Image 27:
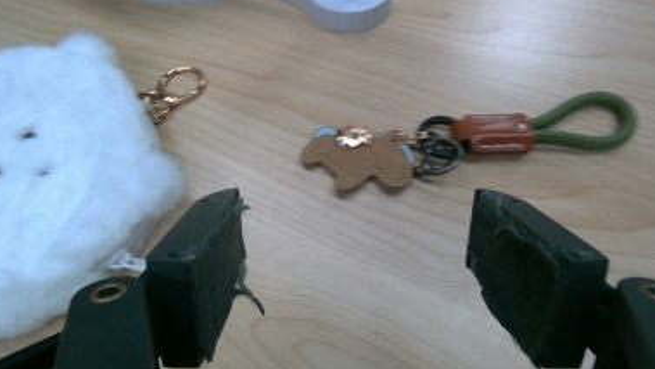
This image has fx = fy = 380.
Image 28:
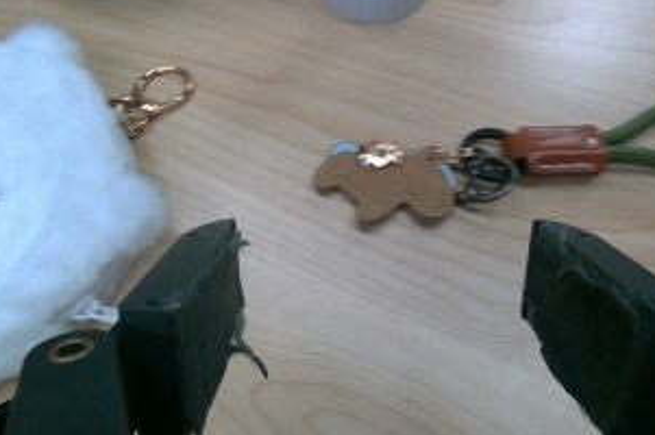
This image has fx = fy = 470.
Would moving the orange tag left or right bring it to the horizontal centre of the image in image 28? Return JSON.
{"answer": "left"}
